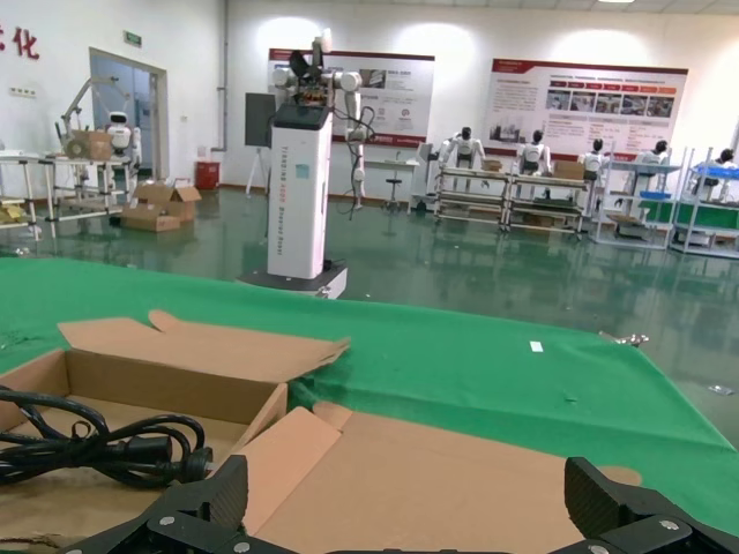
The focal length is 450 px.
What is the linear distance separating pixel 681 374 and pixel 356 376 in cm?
259.1

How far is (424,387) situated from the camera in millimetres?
559

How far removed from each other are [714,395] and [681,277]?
8.472 ft

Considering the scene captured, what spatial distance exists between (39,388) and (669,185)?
6648 millimetres

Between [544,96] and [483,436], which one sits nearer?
[483,436]

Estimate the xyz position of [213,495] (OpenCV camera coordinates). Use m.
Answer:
(-0.045, 0.061, 0.126)

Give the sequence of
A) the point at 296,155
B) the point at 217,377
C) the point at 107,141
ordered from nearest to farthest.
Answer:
1. the point at 217,377
2. the point at 296,155
3. the point at 107,141

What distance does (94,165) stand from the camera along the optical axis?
476.5 cm

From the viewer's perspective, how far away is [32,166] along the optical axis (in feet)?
14.530

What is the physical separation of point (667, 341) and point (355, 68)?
5141 mm

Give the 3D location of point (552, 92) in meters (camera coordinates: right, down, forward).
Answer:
(2.387, -2.474, 5.940)

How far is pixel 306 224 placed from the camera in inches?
101.28

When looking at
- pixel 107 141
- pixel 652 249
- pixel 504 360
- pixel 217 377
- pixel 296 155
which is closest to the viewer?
pixel 217 377

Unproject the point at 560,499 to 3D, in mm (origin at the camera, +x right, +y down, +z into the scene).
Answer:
(159, 185, 378)

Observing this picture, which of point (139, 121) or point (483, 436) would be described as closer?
point (483, 436)

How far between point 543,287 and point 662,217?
272.4cm

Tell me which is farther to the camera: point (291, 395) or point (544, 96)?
point (544, 96)

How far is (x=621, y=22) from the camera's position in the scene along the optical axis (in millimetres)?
5674

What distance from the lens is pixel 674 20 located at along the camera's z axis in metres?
5.586

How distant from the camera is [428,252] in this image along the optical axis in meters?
4.596

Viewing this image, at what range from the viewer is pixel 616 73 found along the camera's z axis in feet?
18.937

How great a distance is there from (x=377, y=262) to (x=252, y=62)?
4200 mm

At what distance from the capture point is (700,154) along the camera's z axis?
5.739 meters
